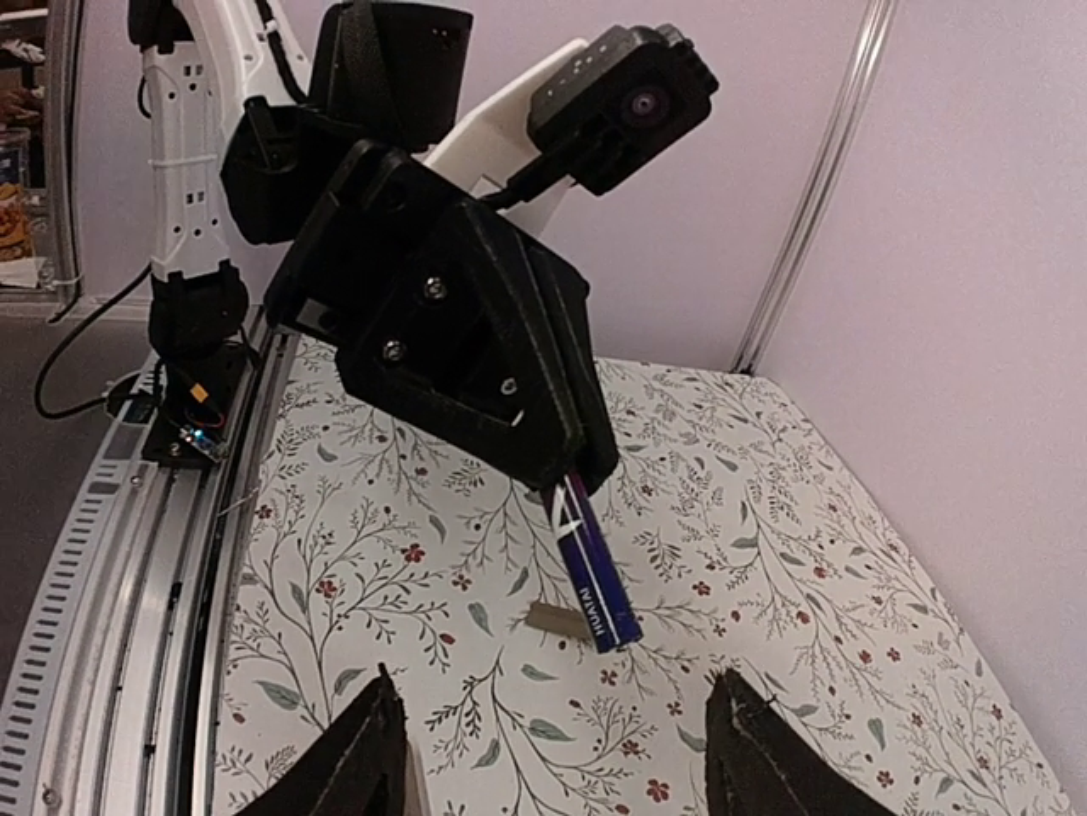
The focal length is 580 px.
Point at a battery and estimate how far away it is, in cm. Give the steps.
Pixel: (595, 573)
Edges: (559, 484), (622, 646)
Span in pixels = √((622 − 559)² + (646 − 484)²) = 174 px
True span ≈ 3.6 cm
Depth = focal length × true span / span in pixels = 580 × 3.6 / 174 = 12.0 cm
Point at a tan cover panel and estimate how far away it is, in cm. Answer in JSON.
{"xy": [552, 621], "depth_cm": 41.5}
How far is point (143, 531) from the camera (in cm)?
37.2
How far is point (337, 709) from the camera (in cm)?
31.5
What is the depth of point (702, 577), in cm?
49.4
